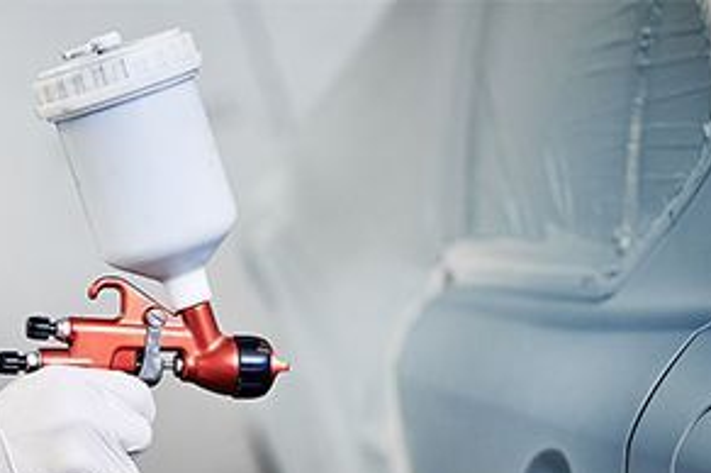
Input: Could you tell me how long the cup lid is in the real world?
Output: around 96 millimetres
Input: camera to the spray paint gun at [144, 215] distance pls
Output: around 1144 millimetres
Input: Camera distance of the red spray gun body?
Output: around 1180 millimetres
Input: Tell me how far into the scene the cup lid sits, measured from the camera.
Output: around 1120 millimetres
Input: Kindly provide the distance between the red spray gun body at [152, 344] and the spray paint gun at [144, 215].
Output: around 86 millimetres
